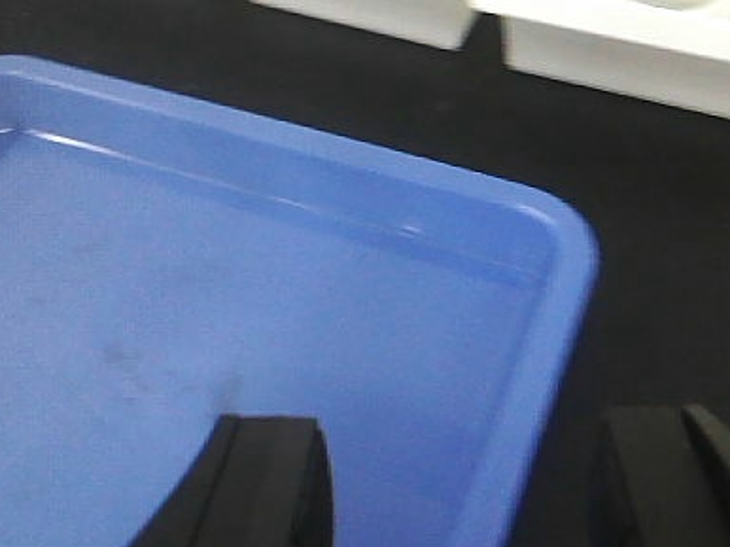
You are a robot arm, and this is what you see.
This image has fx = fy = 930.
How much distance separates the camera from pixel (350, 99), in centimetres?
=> 49.0
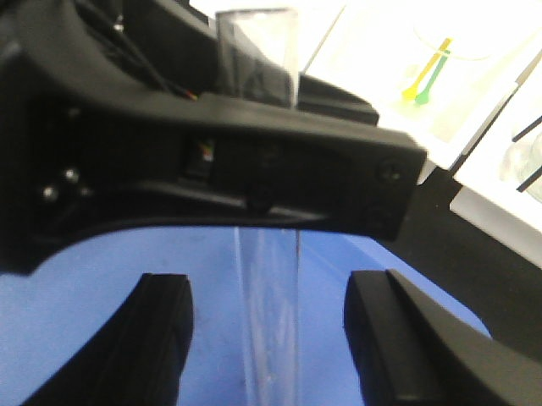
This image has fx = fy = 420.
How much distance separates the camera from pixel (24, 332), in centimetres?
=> 27.0
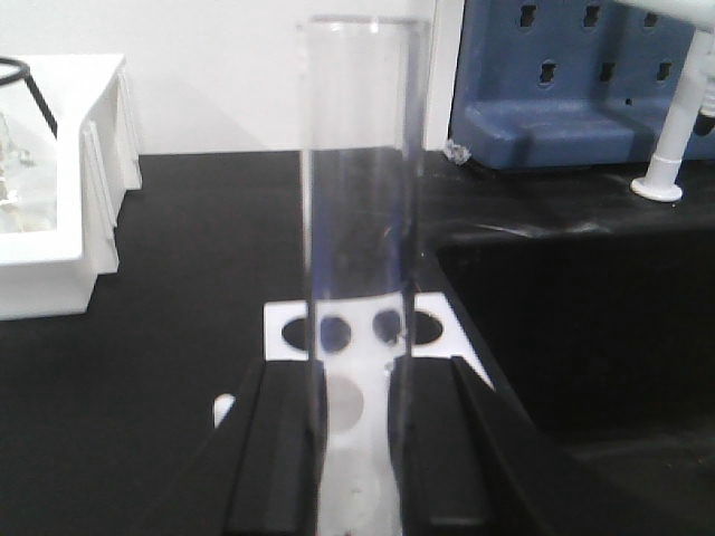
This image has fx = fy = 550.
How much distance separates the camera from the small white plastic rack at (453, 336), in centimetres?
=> 19.1
